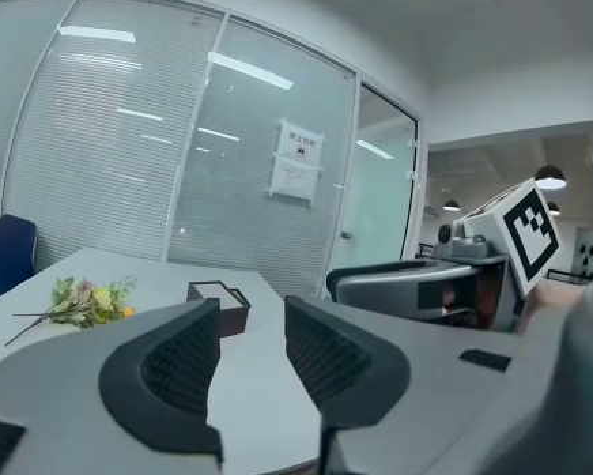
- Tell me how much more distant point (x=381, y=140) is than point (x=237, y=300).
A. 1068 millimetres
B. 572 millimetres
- A
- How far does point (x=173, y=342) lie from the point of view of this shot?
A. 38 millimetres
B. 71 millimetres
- B
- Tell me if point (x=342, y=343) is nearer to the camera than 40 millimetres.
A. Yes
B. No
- B
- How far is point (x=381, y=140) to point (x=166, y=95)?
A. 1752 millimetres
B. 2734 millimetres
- A
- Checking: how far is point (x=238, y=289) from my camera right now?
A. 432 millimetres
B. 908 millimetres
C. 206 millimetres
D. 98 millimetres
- B
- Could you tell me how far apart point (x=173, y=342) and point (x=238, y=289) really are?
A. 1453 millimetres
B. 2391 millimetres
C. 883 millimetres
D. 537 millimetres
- C
